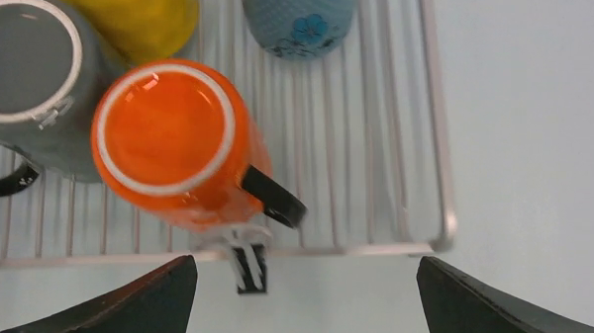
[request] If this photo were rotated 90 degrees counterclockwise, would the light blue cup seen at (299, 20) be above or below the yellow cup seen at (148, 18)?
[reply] above
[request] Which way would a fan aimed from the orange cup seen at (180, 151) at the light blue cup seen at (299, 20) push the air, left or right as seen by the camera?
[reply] right
